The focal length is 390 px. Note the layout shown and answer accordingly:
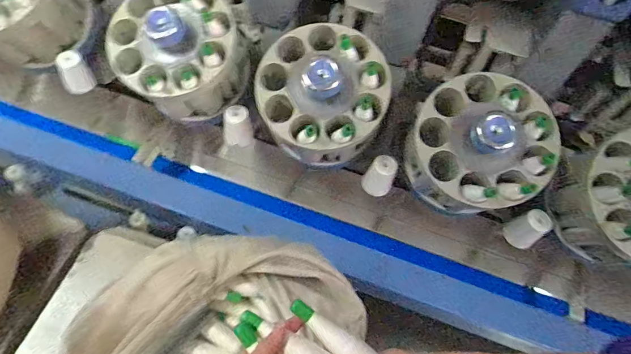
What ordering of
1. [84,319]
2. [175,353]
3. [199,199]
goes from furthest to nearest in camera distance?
[199,199]
[175,353]
[84,319]

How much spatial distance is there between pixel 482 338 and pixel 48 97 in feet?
5.497

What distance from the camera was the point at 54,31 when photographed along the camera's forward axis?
87.4 cm

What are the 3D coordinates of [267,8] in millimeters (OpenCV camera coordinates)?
(-116, -404, 943)

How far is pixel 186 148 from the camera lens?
1370 mm

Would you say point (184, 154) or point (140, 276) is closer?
point (140, 276)

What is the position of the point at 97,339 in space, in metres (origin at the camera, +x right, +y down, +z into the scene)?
(-0.371, 0.277, 0.673)

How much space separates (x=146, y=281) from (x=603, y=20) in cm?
97.4

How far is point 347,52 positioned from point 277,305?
0.497m

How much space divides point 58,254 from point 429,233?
108.4cm

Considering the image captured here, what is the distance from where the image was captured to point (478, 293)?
1.179 meters

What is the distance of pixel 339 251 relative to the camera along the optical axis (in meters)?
1.272

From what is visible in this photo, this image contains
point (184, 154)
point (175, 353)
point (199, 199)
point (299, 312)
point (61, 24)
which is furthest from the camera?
point (184, 154)

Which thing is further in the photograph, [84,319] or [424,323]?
[424,323]

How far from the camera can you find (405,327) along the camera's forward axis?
4.157 feet

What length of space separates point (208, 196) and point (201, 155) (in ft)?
0.707

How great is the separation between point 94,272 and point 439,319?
3.166ft

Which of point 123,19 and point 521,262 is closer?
point 123,19

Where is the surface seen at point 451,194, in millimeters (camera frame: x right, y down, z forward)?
(251, 33, 731)

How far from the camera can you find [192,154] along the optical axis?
54.20 inches

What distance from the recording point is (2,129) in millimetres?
1241

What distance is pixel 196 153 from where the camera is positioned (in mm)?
1377

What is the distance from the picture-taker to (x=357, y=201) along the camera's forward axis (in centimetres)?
136.7
